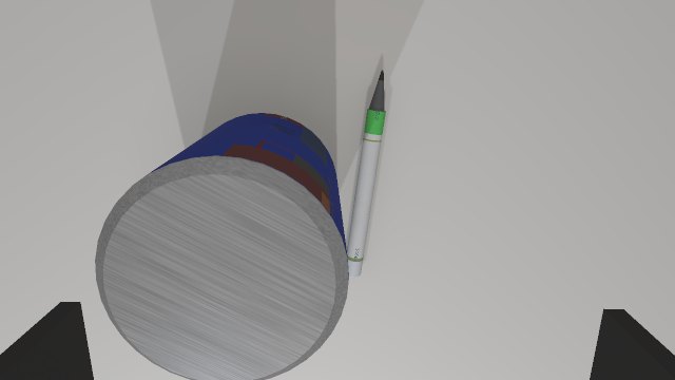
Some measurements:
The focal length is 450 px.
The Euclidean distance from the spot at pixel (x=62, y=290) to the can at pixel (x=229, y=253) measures 17.5 cm.
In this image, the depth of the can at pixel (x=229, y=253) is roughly 12.7 cm.
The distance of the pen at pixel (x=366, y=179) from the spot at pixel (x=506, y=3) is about 10.7 cm.
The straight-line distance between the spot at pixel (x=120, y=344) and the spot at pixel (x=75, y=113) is 13.1 cm.
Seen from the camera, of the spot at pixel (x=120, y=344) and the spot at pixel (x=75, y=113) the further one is the spot at pixel (x=120, y=344).
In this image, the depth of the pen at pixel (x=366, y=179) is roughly 22.7 cm.
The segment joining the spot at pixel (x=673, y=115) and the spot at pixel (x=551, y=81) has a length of 6.8 cm.
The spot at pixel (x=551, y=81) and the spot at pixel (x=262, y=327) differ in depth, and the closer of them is the spot at pixel (x=262, y=327).
